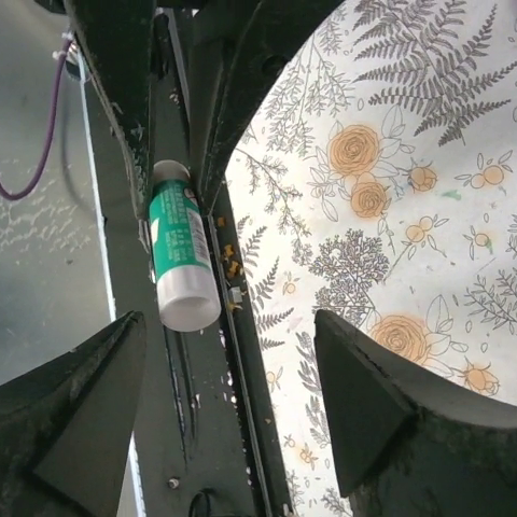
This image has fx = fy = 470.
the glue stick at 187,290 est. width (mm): 19
